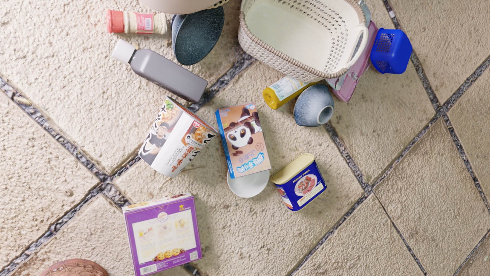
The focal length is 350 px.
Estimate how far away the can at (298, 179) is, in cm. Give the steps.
Opposite edges: (280, 195), (318, 168)
Physical size: about 11.2 cm
Size in the image = sqrt((318 - 280)^2 + (195 - 168)^2) = 47 px
Depth = focal length * physical size / size in the image = 350 * 11.2 / 47 = 83.4 cm
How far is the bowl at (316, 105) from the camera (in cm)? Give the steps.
Opposite edges: (314, 84), (314, 127)
Physical size: about 9.8 cm
Size in the image = 127 - 84 = 43 px
Depth = focal length * physical size / size in the image = 350 * 9.8 / 43 = 79.8 cm
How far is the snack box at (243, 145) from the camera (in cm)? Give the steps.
Opposite edges: (235, 106), (251, 174)
Physical size: about 15.2 cm
Size in the image = sqrt((251 - 235)^2 + (174 - 106)^2) = 70 px
Depth = focal length * physical size / size in the image = 350 * 15.2 / 70 = 76.0 cm
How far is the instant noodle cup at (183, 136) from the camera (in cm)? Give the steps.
Opposite edges: (193, 112), (152, 168)
Physical size: about 13.5 cm
Size in the image = sqrt((193 - 152)^2 + (168 - 112)^2) = 69 px
Depth = focal length * physical size / size in the image = 350 * 13.5 / 69 = 68.5 cm
